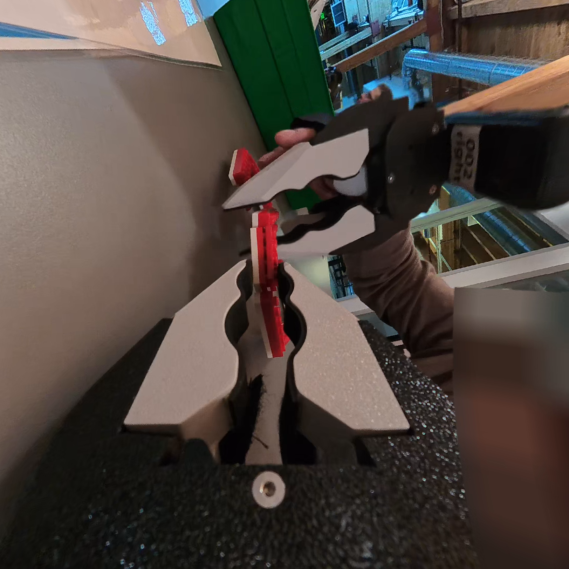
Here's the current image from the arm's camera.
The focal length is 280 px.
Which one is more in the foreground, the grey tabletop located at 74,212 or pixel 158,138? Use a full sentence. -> Of the two, the grey tabletop located at 74,212 and pixel 158,138, the one nearest the camera is the grey tabletop located at 74,212.
